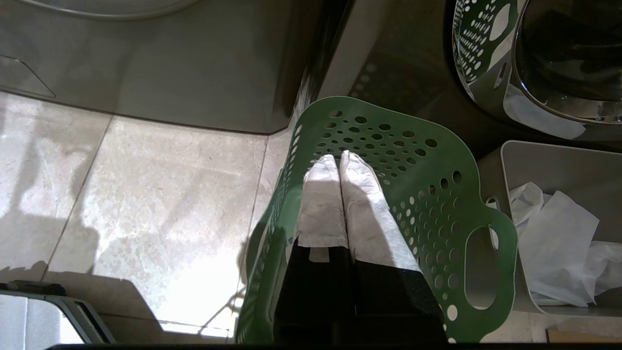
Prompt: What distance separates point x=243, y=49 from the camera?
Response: The distance between the lens and point x=243, y=49 is 47.0 cm.

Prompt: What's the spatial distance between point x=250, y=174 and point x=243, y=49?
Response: A string stretched from point x=250, y=174 to point x=243, y=49 would measure 30.5 cm.

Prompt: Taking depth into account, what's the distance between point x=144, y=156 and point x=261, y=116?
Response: The Euclidean distance from point x=144, y=156 to point x=261, y=116 measures 26.7 cm.

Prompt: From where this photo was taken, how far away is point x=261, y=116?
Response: The z-distance from the camera to point x=261, y=116 is 64.3 cm.

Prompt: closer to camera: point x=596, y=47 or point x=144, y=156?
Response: Looking at point x=596, y=47 and point x=144, y=156, the camera sits closer to point x=596, y=47.

